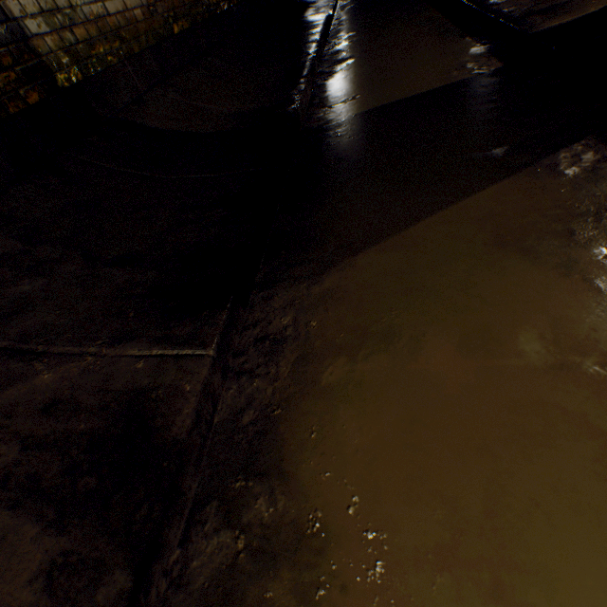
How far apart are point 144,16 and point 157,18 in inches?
9.9

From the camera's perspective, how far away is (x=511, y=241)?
1.09 metres

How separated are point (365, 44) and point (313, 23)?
7.82 feet

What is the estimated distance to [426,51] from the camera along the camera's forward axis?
2922 millimetres

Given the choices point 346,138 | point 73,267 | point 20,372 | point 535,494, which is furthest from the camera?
point 346,138

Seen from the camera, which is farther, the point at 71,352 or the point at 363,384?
the point at 71,352

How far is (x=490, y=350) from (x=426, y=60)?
120 inches

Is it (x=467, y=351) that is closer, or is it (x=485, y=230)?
(x=467, y=351)

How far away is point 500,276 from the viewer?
1.01 m

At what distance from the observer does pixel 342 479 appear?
742 mm

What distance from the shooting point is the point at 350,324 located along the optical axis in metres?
1.04

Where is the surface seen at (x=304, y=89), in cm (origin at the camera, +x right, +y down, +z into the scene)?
(1, -193, 273)

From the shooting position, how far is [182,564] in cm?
71

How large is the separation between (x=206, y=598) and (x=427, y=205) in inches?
59.0

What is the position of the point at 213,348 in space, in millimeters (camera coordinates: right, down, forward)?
(-288, 145, 976)

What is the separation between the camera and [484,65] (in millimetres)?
2285

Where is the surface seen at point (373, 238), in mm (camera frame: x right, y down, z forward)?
(300, -280, 1308)

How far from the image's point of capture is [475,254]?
3.60ft

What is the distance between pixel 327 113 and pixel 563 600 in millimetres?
2891

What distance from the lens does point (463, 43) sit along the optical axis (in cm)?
279

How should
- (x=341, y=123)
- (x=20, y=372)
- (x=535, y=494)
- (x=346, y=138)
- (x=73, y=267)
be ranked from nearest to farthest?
(x=535, y=494) < (x=20, y=372) < (x=73, y=267) < (x=346, y=138) < (x=341, y=123)

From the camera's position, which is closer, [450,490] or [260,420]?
[450,490]

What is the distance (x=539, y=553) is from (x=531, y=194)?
1.22 metres
